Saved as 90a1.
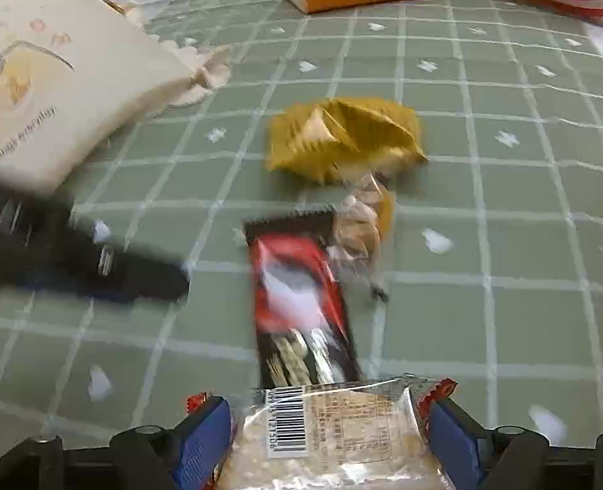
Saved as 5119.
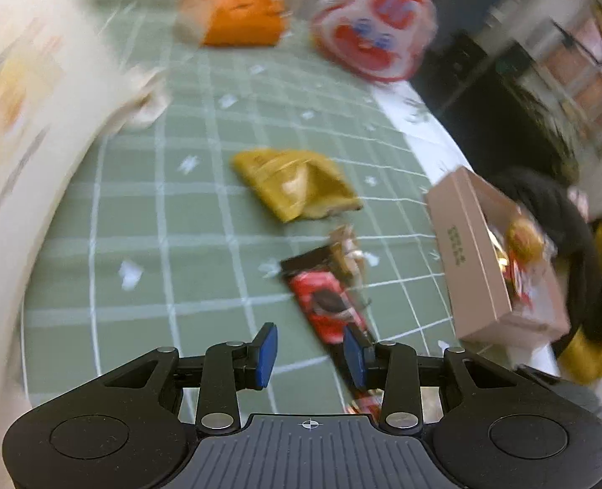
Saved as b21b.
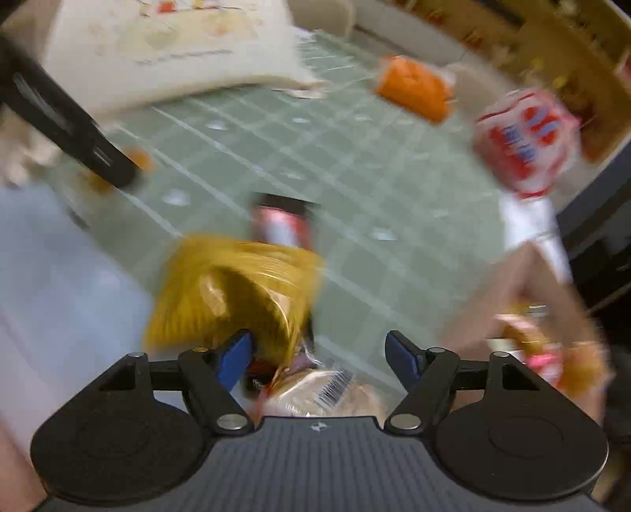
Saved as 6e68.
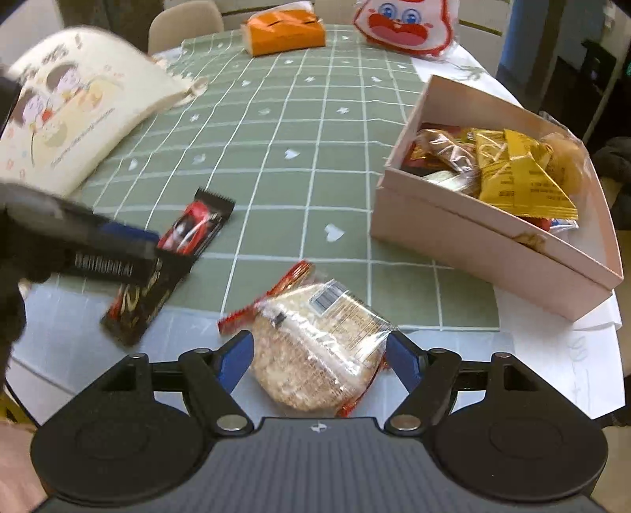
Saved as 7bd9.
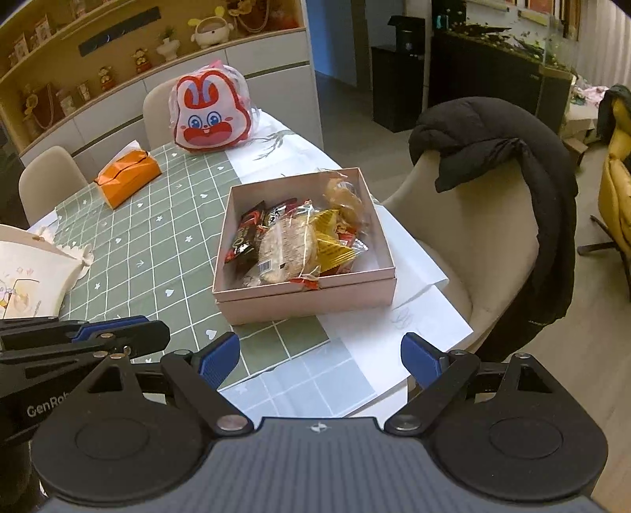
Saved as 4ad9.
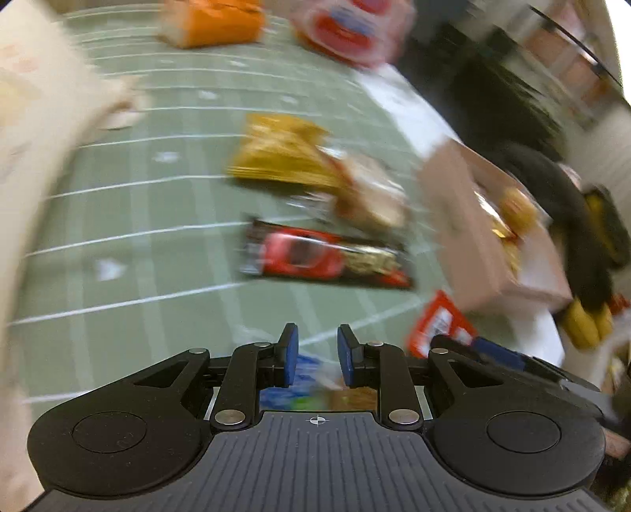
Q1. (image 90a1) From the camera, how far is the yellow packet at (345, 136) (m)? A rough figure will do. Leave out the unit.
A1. 0.27

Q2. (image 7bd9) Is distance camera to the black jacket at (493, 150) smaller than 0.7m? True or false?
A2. True

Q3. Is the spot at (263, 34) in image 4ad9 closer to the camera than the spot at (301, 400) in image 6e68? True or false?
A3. False

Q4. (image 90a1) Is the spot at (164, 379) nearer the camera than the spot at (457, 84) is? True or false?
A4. True

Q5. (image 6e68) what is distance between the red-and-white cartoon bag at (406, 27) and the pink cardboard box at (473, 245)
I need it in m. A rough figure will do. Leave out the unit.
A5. 0.50

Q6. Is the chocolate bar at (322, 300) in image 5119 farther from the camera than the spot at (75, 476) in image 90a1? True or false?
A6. True

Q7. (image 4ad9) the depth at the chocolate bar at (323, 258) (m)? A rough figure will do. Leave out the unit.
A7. 0.22

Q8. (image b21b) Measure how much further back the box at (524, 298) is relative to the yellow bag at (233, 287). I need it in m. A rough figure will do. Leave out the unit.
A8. 0.14

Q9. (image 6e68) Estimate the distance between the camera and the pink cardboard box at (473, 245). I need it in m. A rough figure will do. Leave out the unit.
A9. 0.18

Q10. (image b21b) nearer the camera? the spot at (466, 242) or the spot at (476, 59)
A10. spot at (466, 242)

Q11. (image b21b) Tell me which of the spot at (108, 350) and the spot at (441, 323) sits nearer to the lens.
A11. spot at (108, 350)

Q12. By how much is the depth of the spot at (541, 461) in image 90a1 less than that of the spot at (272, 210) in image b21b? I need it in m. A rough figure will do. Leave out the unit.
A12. 0.15

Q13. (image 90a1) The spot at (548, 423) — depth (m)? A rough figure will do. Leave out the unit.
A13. 0.16

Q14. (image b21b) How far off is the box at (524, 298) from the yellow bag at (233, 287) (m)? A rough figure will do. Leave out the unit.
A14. 0.30

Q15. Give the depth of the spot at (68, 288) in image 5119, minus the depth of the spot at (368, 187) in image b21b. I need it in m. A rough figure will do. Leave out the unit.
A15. -0.15

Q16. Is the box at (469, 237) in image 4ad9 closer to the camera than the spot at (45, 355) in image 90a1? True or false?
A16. False

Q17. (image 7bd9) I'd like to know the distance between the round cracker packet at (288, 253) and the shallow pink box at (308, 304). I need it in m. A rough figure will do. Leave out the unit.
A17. 0.06

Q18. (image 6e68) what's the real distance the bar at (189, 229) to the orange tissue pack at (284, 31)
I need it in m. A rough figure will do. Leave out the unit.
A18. 0.47

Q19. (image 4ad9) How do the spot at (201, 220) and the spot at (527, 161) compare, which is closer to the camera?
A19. spot at (201, 220)

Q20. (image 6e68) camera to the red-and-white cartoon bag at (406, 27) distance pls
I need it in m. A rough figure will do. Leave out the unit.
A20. 0.41

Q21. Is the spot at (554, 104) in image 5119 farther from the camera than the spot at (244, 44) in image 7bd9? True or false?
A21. True

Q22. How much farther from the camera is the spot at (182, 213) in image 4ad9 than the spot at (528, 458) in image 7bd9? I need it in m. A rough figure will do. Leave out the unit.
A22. 0.16

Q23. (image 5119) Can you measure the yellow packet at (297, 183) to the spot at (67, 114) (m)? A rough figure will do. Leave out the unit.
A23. 0.18

